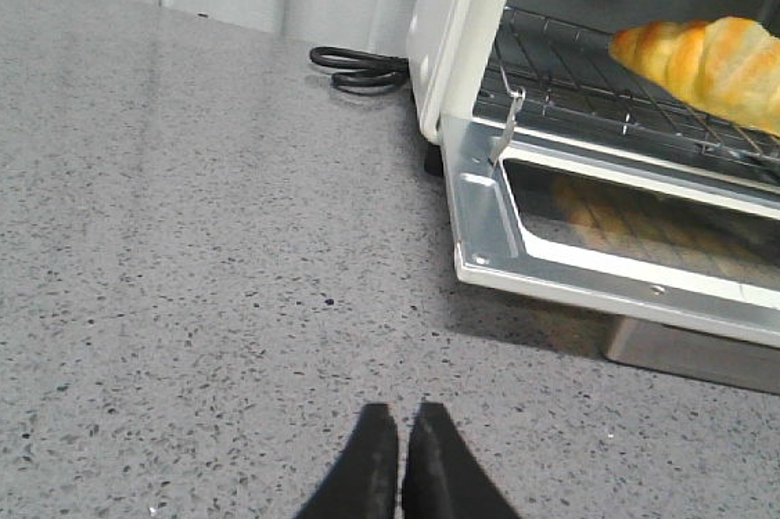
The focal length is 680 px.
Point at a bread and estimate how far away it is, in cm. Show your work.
Location: (725, 65)
Edges: (722, 116), (757, 23)
Span in the image = sqrt((757 - 722)**2 + (116 - 23)**2) = 99 px
Actual span ~ 5.6 cm
Depth = focal length * actual span / span in the image = 680 * 5.6 / 99 = 38.5 cm
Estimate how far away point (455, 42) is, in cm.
36.4
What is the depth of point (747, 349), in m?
0.282
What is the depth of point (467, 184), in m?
0.322
